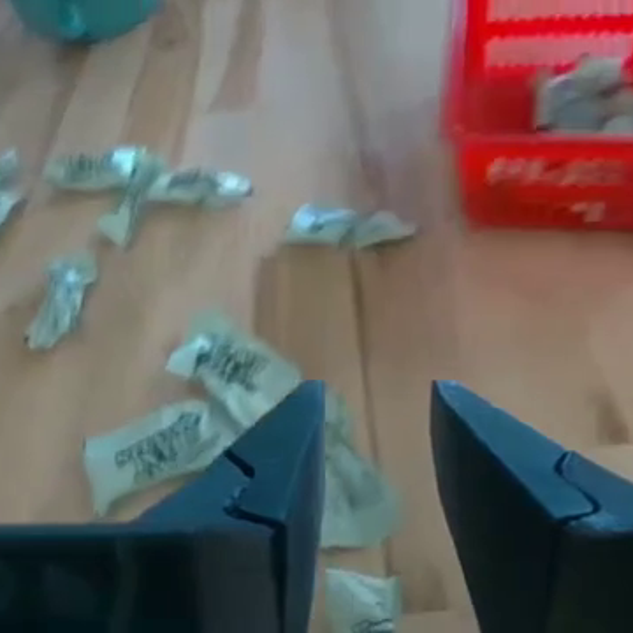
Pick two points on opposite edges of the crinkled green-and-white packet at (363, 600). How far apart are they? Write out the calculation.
Real span ~ 2.2 cm
Endpoints: (326, 600), (400, 600)
Span in the image = 400 - 326 = 74 px
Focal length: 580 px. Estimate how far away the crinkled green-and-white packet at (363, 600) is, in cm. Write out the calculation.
Distance = focal length * real span / span in the image = 580 * 2.2 / 74 = 17.2 cm
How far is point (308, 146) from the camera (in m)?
0.314
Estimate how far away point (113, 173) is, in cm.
30.8
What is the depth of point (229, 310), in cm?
25.0
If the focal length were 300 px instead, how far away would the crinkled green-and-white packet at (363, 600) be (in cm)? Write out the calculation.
Distance = focal length * real span / span in the image = 300 * 2.2 / 74 = 8.9 cm
